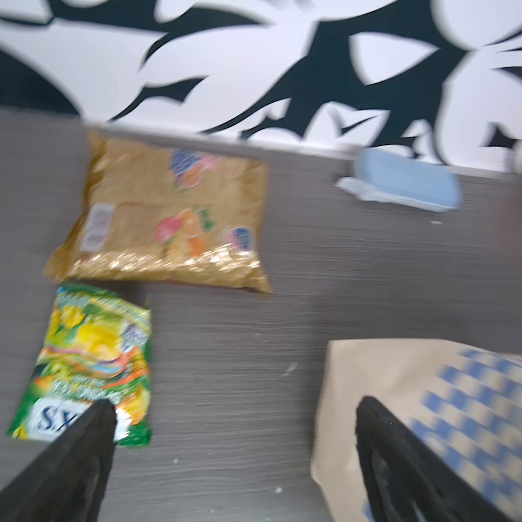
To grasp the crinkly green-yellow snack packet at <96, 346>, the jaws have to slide left.
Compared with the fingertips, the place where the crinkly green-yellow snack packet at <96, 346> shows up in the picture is higher.
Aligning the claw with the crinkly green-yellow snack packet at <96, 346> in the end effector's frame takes 13.8 centimetres to the left and 12.9 centimetres down.
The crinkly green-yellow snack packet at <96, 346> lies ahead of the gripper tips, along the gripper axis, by 16.5 centimetres.
